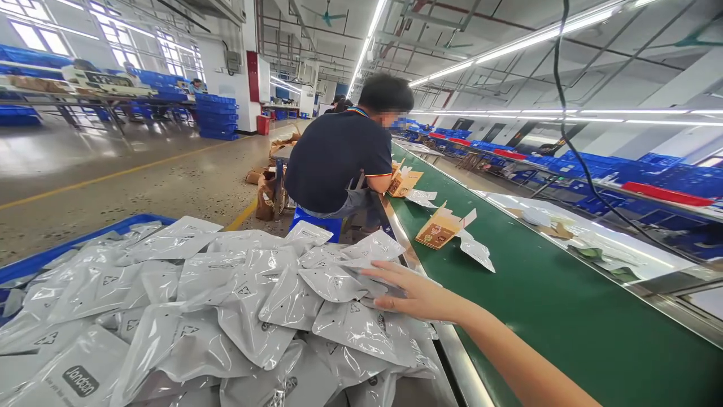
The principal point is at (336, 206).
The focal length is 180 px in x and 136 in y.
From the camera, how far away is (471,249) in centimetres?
52.1

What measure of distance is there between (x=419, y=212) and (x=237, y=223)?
1.43 m

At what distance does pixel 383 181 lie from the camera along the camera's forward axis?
0.80 m

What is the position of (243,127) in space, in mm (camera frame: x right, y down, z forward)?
(-2270, -2562, 4357)

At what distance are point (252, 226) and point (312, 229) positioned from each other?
4.066 ft

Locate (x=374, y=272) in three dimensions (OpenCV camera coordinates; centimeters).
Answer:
(6.0, 14.1, 28.6)

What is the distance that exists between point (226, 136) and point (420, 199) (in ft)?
15.25

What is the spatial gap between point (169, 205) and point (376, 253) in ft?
6.62

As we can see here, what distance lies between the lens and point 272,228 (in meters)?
1.51

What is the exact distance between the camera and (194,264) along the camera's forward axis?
11.39 inches

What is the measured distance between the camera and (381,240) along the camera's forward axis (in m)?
0.47

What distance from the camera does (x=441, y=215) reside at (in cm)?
50.8

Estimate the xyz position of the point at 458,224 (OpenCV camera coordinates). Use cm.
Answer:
(32.8, 6.6, 48.1)

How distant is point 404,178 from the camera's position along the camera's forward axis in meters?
0.76

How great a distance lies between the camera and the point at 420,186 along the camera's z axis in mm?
1128

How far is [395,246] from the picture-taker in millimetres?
439

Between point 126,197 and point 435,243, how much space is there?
253.3cm
